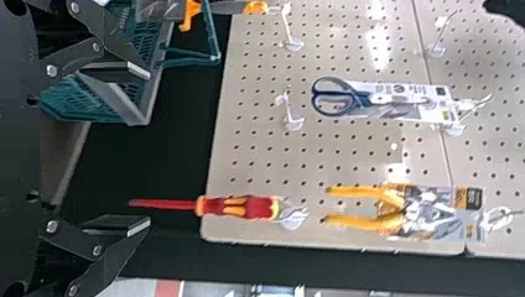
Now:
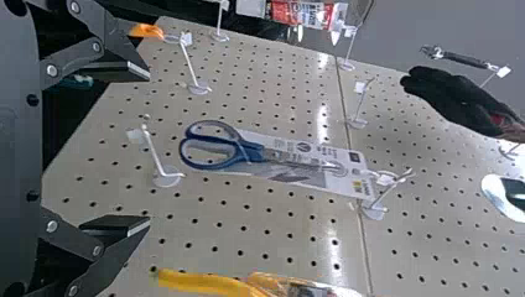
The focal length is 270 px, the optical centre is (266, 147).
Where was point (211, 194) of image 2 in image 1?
[326, 131]
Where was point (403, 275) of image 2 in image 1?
[478, 174]
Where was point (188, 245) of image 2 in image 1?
[320, 167]
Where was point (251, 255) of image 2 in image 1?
[363, 170]
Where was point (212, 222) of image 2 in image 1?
[332, 150]
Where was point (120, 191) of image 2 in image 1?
[265, 137]
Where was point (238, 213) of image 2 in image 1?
[348, 142]
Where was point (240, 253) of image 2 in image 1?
[355, 169]
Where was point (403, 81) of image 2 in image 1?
[485, 2]
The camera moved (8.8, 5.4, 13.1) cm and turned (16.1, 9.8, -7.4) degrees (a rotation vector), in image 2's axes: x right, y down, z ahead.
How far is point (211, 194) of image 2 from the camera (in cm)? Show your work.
In image 1: (326, 131)
Lens distortion: small
Corrected for the turn = (326, 131) rotated by (-16.1, -9.8, 7.4) degrees = (276, 212)
Parallax in x = 276 - 211 = 65 px
Pixels from centre = 276 - 266 = 10 px
Depth = (focal length · move right - pixels from centre · move ahead) / parallax = (270 · 8.8 - 10 · 13.1) / 65 = (2376 - 131) / 65 = 2245 / 65 = 34.5 cm
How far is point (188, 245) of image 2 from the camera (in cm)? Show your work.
In image 1: (320, 167)
Lens distortion: small
Corrected for the turn = (320, 167) rotated by (-16.1, -9.8, 7.4) degrees = (267, 250)
Parallax in x = 267 - 188 = 79 px
Pixels from centre = 267 - 266 = 1 px
Depth = (focal length · move right - pixels from centre · move ahead) / parallax = (270 · 8.8 - 1 · 13.1) / 79 = (2376 - 13.1) / 79 = 2362.9 / 79 = 29.9 cm
